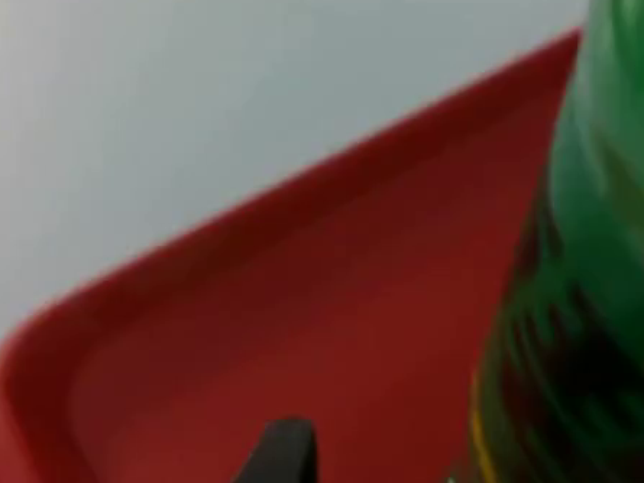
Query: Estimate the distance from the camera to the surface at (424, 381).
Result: ~0.22 meters
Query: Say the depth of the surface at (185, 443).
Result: ~0.21 meters
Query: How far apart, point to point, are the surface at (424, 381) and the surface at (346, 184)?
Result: ~0.06 meters
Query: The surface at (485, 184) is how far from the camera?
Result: ~0.26 meters
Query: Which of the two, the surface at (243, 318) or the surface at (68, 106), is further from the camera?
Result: the surface at (68, 106)
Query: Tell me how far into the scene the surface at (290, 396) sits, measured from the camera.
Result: ~0.22 meters
